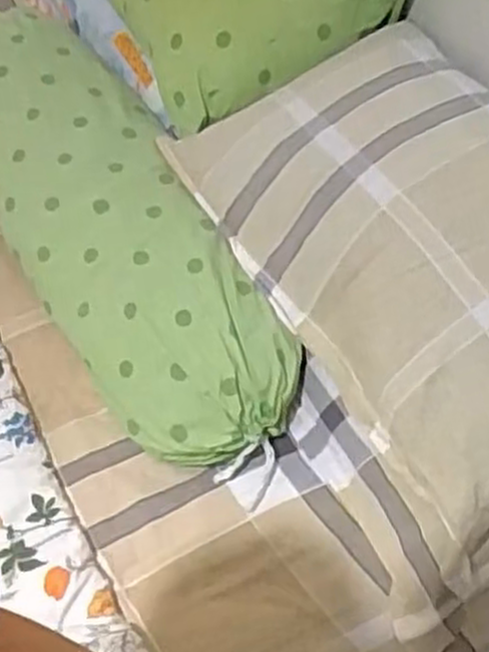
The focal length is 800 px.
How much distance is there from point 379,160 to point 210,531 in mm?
464

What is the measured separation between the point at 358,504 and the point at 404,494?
7.8cm

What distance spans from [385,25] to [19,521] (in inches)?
31.20

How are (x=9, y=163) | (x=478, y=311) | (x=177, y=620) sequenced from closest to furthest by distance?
1. (x=478, y=311)
2. (x=177, y=620)
3. (x=9, y=163)

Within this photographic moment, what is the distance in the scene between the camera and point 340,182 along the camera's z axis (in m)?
0.923

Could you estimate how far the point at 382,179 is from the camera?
2.957 feet

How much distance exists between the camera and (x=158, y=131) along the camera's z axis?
1.117m

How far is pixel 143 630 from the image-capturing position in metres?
0.862

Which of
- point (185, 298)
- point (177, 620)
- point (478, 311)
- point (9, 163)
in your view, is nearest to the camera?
point (478, 311)

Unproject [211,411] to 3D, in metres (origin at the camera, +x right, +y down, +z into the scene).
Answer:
(-0.037, 0.101, 0.930)

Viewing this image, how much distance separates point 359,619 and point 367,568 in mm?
57

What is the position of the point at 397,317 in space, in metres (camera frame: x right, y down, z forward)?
(0.165, -0.008, 0.854)

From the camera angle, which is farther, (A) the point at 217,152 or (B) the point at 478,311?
(A) the point at 217,152

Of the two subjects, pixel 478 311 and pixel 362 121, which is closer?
pixel 478 311

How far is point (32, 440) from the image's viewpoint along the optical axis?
0.983 metres

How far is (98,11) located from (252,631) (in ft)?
3.158

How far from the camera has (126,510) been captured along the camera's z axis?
931 millimetres

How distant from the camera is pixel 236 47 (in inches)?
42.10

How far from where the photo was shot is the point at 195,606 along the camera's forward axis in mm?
870

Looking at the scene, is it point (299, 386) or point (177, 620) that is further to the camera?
point (299, 386)

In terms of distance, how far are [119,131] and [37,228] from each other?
6.86 inches

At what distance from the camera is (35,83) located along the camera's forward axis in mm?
1162

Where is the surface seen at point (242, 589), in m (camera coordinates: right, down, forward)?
(-0.001, 0.292, 0.870)
